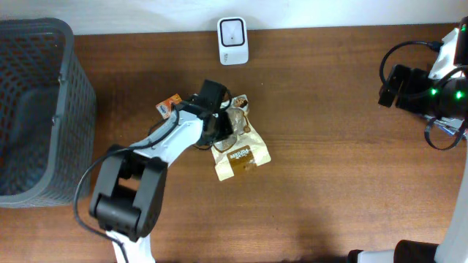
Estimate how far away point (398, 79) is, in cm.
53.2
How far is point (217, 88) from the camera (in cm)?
73.7
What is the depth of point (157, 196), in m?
0.498
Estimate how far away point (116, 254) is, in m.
0.592
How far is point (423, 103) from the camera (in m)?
0.501
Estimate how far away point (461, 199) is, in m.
0.397
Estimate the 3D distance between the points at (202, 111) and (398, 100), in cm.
35.4
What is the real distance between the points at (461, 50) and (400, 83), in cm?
11.5
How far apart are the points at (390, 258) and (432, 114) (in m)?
0.246
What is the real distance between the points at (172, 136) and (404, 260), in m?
0.399
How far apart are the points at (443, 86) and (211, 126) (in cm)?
42.5
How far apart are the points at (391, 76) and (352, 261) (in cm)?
39.9
